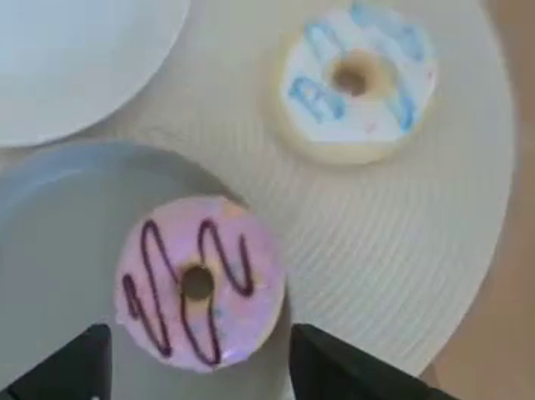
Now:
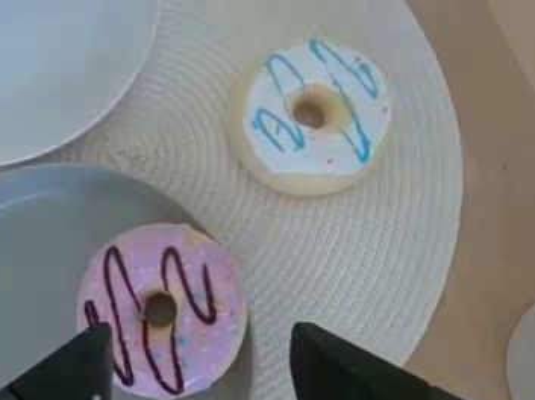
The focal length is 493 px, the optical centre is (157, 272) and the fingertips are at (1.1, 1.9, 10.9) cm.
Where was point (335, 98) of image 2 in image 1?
[377, 63]
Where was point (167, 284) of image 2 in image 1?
[204, 256]
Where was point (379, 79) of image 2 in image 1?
[425, 42]
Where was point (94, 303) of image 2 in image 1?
[132, 277]
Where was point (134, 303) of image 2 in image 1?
[171, 277]
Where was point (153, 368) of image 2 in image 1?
[191, 340]
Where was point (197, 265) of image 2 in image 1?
[234, 238]
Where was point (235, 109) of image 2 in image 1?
[272, 79]
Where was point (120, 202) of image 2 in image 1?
[156, 176]
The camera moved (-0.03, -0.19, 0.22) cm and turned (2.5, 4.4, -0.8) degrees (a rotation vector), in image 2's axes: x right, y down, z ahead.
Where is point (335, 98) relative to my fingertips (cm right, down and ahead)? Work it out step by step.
In image 1: (377, 63)
Lens distortion: small
With the camera's turn undone = (377, 63) rotated by (-2.5, -4.4, 0.8) degrees = (332, 96)
Shift in x = 332 - 335 = -3 px, too small to triangulate
Depth by eye: about 25.1 cm
Right of the camera = (x - centre x) * depth / focal length = (335 - 157) * 25.1 / 493 = 9.1 cm
Down from the camera = (y - centre y) * depth / focal length = (98 - 272) * 25.1 / 493 = -8.9 cm
Offset = (right, down, depth) - fingertips = (9.1, -8.9, 25.1) - (1.1, 1.9, 10.9) = (8.0, -10.8, 14.2) cm
Is that point where the fingertips would close? no
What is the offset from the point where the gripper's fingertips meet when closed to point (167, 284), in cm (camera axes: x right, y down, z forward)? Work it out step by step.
In image 1: (204, 256)
Lens distortion: small
With the camera's turn undone = (204, 256) rotated by (-2.5, -4.4, 0.8) degrees = (166, 278)
Shift in y = 278 - 284 = -6 px, too small to triangulate
Depth by eye: about 17.9 cm
Right of the camera = (x - centre x) * depth / focal length = (167 - 157) * 17.9 / 493 = 0.4 cm
Down from the camera = (y - centre y) * depth / focal length = (284 - 272) * 17.9 / 493 = 0.4 cm
Offset = (right, down, depth) - fingertips = (0.4, 0.4, 17.9) - (1.1, 1.9, 10.9) = (-0.7, -1.5, 7.0) cm
Is that point where the fingertips would close? no
